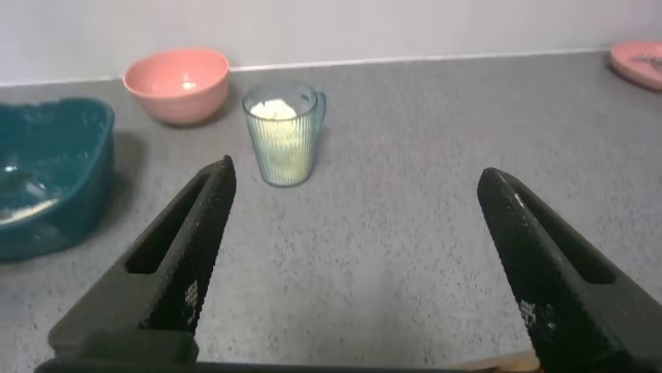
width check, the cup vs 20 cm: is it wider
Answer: no
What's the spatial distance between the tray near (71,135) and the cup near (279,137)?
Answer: 29.1 cm
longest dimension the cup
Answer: 12.8 cm
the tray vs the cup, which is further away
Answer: the tray
